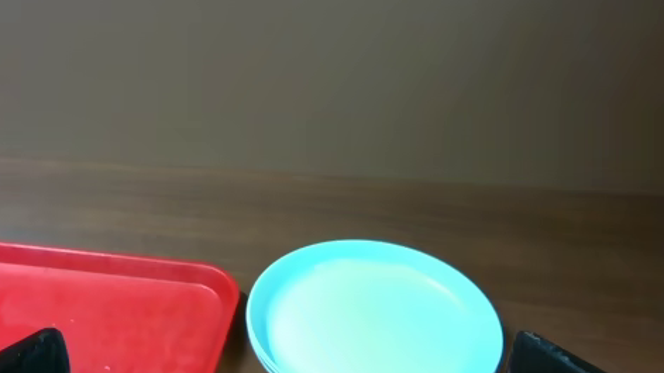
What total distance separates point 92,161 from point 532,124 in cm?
60.1

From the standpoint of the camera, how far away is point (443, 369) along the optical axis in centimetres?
32.6

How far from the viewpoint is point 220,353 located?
12.12 inches

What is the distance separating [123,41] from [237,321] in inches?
15.93

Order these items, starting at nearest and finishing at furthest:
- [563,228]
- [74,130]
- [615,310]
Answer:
[615,310] < [563,228] < [74,130]

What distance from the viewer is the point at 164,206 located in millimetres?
522

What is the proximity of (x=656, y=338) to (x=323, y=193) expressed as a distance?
34.9 centimetres

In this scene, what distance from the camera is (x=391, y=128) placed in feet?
2.01

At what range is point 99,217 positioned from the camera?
489 mm

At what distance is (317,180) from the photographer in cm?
61.1

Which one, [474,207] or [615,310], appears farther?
[474,207]

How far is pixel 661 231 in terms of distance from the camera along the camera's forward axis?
1.819 ft

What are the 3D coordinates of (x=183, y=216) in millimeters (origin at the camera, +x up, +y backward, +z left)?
(-33, -505, 168)

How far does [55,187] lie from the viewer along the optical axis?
544 mm

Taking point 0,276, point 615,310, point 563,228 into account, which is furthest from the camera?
point 563,228

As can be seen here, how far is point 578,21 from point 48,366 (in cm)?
63.0

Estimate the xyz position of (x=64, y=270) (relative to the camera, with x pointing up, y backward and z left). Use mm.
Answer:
(-77, -393, 243)

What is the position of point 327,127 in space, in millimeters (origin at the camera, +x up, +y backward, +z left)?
(79, -610, 7)

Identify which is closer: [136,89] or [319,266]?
[319,266]

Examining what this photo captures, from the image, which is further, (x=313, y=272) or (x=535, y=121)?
(x=535, y=121)

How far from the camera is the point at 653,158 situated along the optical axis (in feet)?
2.07

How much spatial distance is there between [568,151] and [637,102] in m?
0.10

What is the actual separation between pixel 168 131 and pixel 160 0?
0.17 meters
